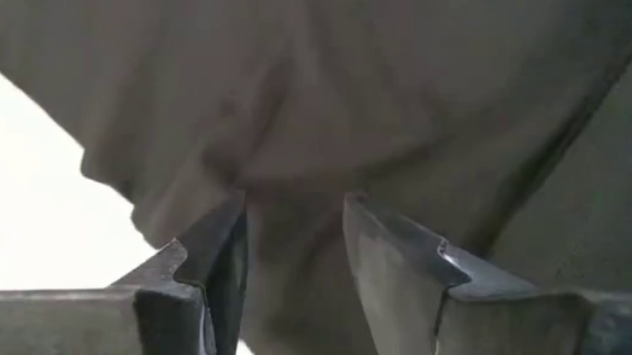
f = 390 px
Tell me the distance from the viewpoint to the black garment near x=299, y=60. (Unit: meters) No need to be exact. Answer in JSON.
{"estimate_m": 0.14}
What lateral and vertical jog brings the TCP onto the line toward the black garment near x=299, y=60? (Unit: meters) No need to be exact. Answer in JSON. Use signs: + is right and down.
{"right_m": 0.00, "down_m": -0.04}
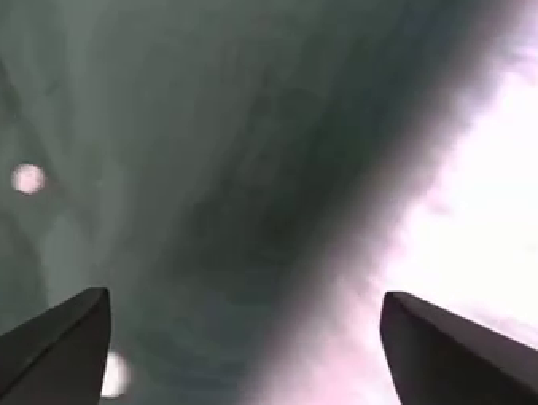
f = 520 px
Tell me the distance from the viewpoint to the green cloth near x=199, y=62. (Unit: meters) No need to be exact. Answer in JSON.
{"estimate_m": 0.18}
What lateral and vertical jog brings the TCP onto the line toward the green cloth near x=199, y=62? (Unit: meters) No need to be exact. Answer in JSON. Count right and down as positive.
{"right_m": -0.01, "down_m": -0.05}
